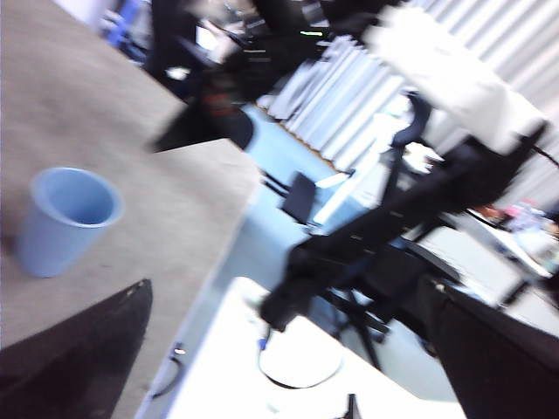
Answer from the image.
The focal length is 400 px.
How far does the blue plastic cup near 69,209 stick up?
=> around 108 millimeters
